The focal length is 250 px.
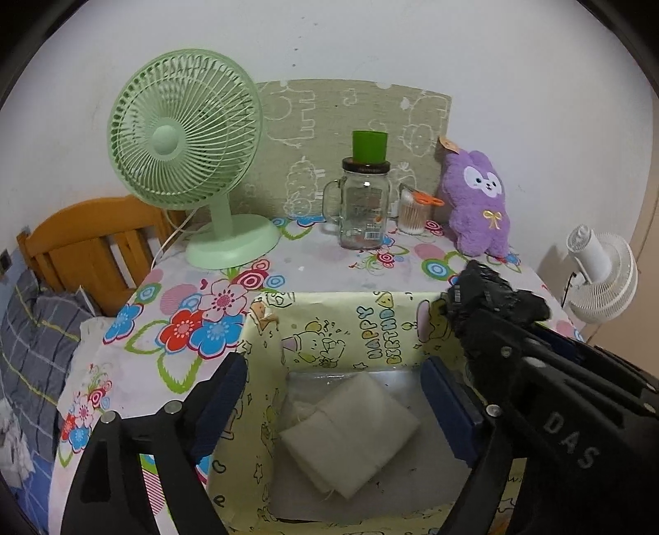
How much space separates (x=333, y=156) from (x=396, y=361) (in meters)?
0.40

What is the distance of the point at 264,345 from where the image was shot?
0.533 ft

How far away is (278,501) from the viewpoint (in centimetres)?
13.0

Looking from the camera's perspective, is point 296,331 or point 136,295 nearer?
point 296,331

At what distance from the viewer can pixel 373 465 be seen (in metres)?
0.14

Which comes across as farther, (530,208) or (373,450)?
(530,208)

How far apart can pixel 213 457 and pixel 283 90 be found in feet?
1.68

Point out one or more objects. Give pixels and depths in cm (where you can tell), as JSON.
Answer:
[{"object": "green cup", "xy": [369, 145], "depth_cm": 31.5}, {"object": "green patterned board", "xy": [350, 106], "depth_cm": 37.9}, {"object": "purple plush rabbit", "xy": [478, 205], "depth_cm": 37.8}, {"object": "pale green desk fan", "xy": [185, 140], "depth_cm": 20.9}, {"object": "white fan", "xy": [601, 276]}, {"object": "handle", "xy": [326, 200], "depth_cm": 48.2}]

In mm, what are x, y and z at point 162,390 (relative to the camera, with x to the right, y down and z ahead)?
(-175, 106, 201)

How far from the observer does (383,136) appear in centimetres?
31.0

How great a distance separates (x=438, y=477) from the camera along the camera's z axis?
0.470ft

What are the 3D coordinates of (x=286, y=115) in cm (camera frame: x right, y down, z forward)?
(-8.5, -31.9, 38.5)

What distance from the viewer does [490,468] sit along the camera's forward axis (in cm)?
4.3

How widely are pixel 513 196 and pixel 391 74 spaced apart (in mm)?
407

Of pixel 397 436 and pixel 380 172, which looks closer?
pixel 397 436

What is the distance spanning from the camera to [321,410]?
0.17 meters

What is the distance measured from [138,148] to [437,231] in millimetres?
523

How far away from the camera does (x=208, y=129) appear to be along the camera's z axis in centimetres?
21.1
